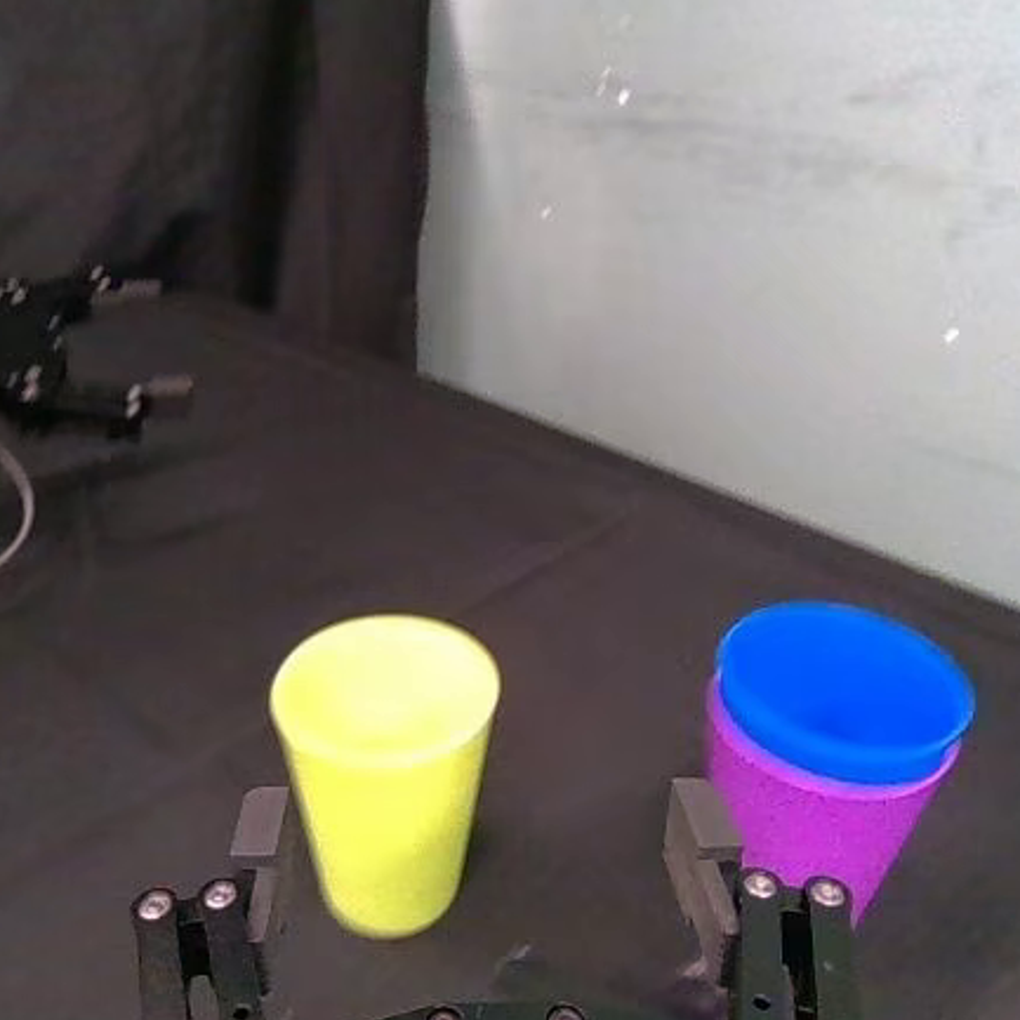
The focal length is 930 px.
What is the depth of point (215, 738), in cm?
36.3
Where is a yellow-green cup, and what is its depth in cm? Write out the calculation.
Position in the image: (382, 703)
Opposite edges: (338, 920), (400, 615)
Size in the image = √((400 − 338)² + (920 − 615)²) = 311 px
Actual size ≈ 9.7 cm
Depth = focal length × actual size / size in the image = 930 × 9.7 / 311 = 29.0 cm
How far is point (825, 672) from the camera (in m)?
0.281
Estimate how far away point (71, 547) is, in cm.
49.0
